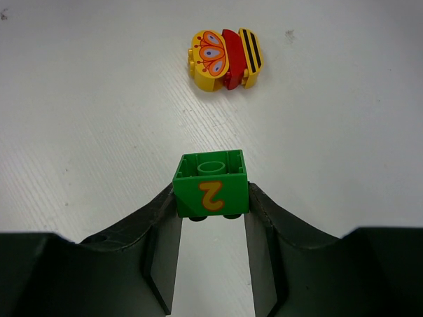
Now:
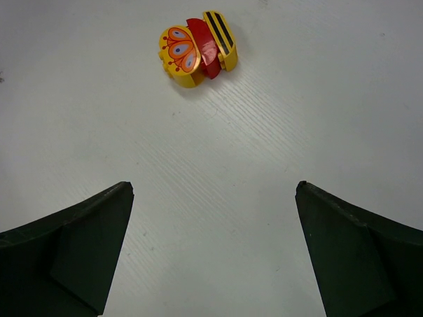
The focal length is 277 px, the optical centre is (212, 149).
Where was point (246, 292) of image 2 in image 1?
[214, 298]
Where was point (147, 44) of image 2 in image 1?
[175, 37]
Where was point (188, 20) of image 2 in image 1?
[224, 30]
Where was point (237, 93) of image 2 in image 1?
[248, 110]
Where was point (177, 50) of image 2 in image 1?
[208, 52]
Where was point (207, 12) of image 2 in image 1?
[244, 30]
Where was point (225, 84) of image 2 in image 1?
[239, 98]
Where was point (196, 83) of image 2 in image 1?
[213, 89]
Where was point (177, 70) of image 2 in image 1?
[204, 71]
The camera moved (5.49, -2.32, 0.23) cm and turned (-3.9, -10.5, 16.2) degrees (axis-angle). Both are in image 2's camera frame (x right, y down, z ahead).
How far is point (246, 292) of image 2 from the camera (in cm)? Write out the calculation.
Same point in image 1: (214, 298)
Lens distortion: small
Without the rotation = (214, 298) rotated by (3.9, 10.5, -16.2) degrees = (303, 265)
Parallax in x = 303 − 246 = 57 px
Pixels from centre = 303 − 212 = 91 px
Depth = (focal length × move right − pixels from centre × move ahead) / parallax = (277 × 5.49 − 91 × 0.23) / 57 = (1520.73 − 20.93) / 57 = 1499.8 / 57 = 26.3 cm
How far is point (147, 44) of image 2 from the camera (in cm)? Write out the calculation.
Same point in image 1: (175, 37)
Lens distortion: small
Without the rotation = (175, 37) rotated by (3.9, 10.5, -16.2) degrees = (192, 25)
Parallax in x = 192 − 147 = 45 px
Pixels from centre = 192 − 212 = -20 px
Depth = (focal length × move right − pixels from centre × move ahead) / parallax = (277 × 5.49 − (-20) × 0.23) / 45 = (1520.73 − (-4.6)) / 45 = 1525.33 / 45 = 33.9 cm
